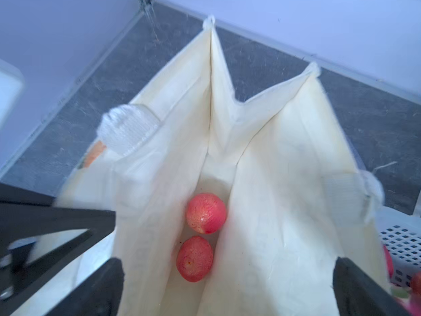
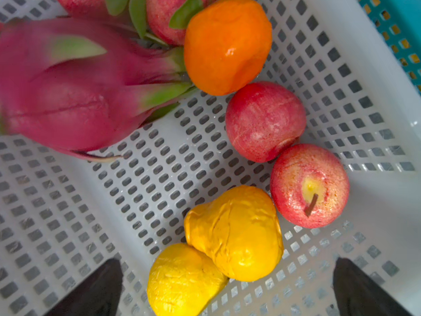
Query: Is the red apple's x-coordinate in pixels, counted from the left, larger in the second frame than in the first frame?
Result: Yes
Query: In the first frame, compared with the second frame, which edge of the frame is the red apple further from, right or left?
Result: Right
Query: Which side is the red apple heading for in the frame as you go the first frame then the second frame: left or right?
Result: Right
